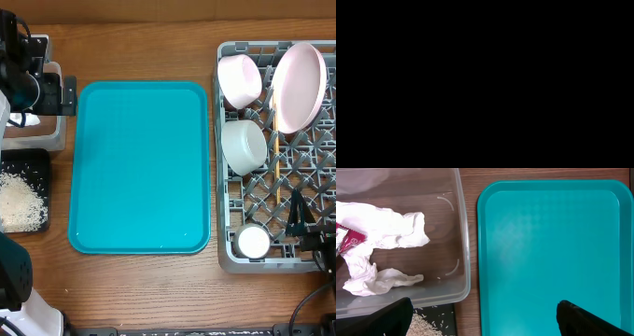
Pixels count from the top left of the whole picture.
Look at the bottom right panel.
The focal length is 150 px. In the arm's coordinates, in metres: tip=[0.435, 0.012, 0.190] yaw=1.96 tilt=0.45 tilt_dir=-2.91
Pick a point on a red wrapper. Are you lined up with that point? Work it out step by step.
Red wrapper: pixel (347, 243)
Where the gripper would land: (476, 268)
Error right in the picture: about -0.199 m
Error up in the picture: about 0.045 m
Picture right, in the arm's axes = (cos(yaw), sin(yaw)) = (cos(1.96), sin(1.96)) = (-0.379, 0.925)
Picture up, in the arm's axes = (-sin(yaw), cos(yaw)) = (-0.925, -0.379)
Move = error right * picture right + error up * picture up = -0.199 * (-0.379, 0.925) + 0.045 * (-0.925, -0.379) = (0.034, -0.201) m
Goal = tip + move = (0.435, 0.012) + (0.034, -0.201) = (0.469, -0.189) m
Distance to move = sqrt(0.034^2 + (-0.201)^2) = 0.204 m
Lined up (within 0.02 m)? 0.204 >= 0.02, so no
